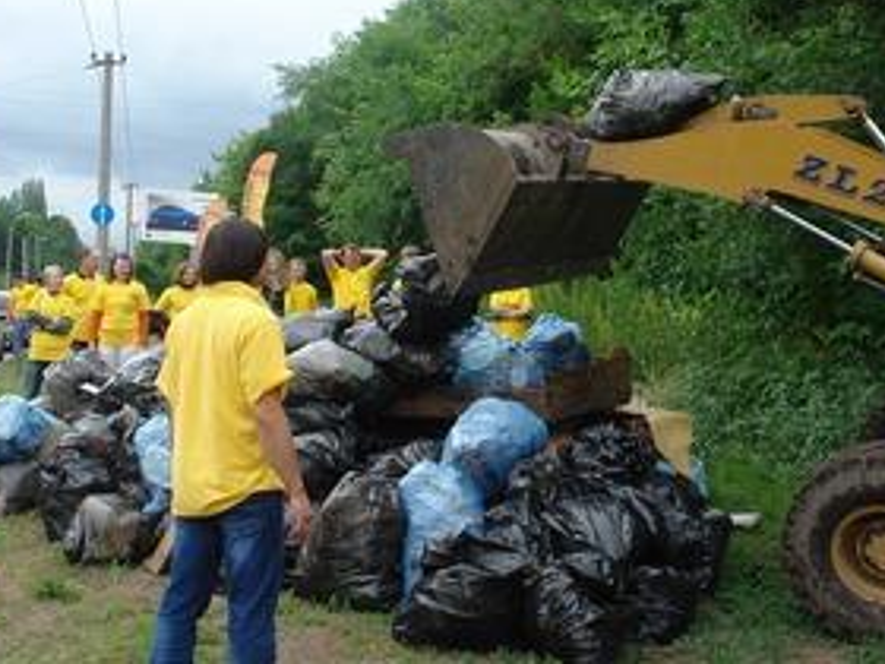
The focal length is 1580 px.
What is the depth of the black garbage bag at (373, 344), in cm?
818.0
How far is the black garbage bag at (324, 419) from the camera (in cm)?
804.7
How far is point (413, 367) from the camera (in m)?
8.195
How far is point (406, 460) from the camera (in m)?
7.676
